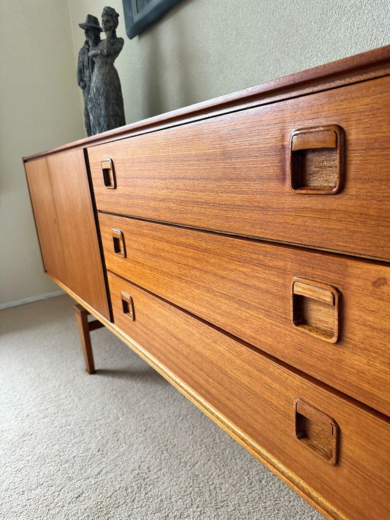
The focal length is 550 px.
From the lens, the tapered wooden leg at (x=86, y=334) is about 1.8 m away.
When sizing up the tapered wooden leg at (x=86, y=334) and the male figure with hat at (x=87, y=62), the larger one is the male figure with hat.
Along its longest axis, the bronze sculpture at (x=106, y=78) measures 0.4 m.
